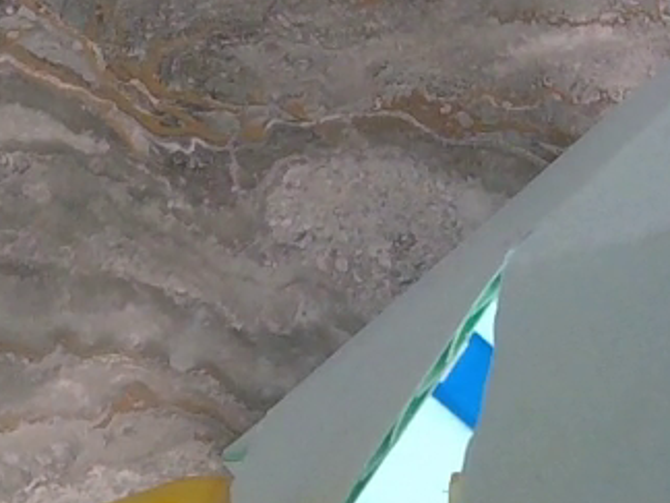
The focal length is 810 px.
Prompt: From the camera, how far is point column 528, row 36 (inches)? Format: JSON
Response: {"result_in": 10.7}

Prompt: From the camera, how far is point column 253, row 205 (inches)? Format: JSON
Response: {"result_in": 8.7}

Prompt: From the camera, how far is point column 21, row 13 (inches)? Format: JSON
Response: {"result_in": 8.4}

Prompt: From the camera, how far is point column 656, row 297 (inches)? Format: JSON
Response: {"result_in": 2.6}

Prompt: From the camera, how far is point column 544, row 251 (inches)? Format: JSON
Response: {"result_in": 3.2}

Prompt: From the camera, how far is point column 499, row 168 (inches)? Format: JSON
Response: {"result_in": 9.9}

